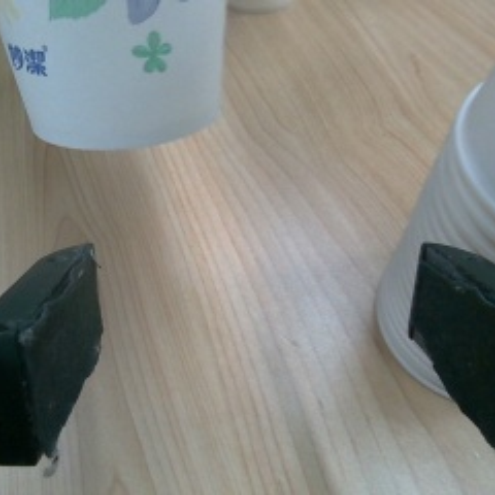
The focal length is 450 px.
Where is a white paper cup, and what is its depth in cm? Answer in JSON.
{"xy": [116, 60], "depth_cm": 9.4}
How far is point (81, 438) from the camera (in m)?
0.17
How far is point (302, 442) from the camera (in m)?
0.16
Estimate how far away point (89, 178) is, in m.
0.24
